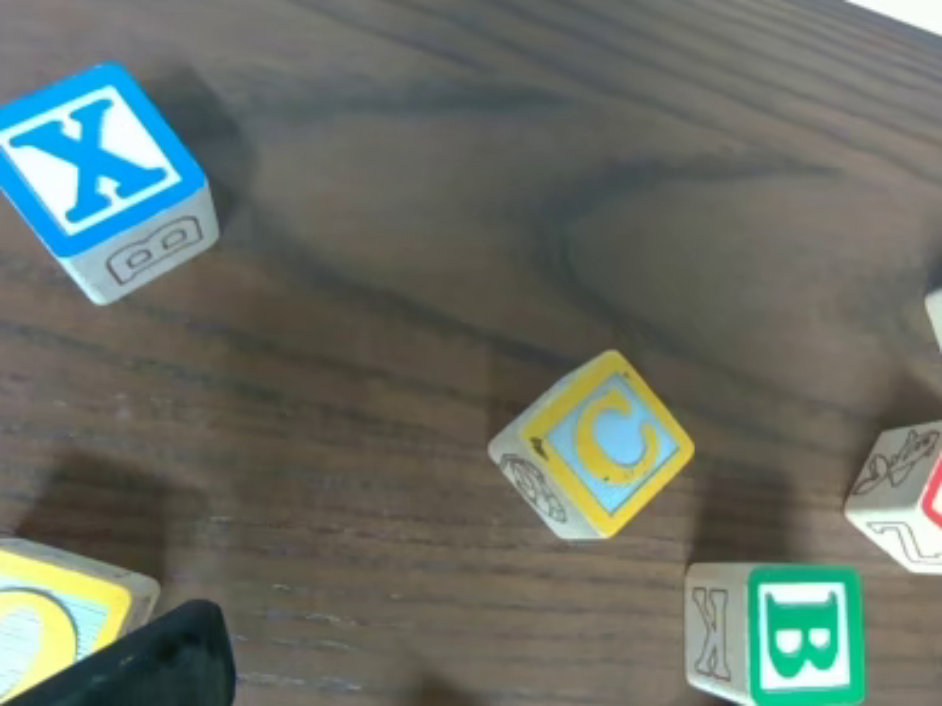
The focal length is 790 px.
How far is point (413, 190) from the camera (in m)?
0.20
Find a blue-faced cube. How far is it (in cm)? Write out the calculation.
Position in the image: (83, 156)
Edge pixels: (32, 228), (166, 127)
Size in the image = √((166 - 32)² + (228 - 127)²) = 168 px
Actual size ≈ 3.0 cm
Distance from the camera = focal length × actual size / size in the image = 790 × 3.0 / 168 = 14.1 cm
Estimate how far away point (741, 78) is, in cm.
23.9
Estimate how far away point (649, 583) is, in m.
0.20
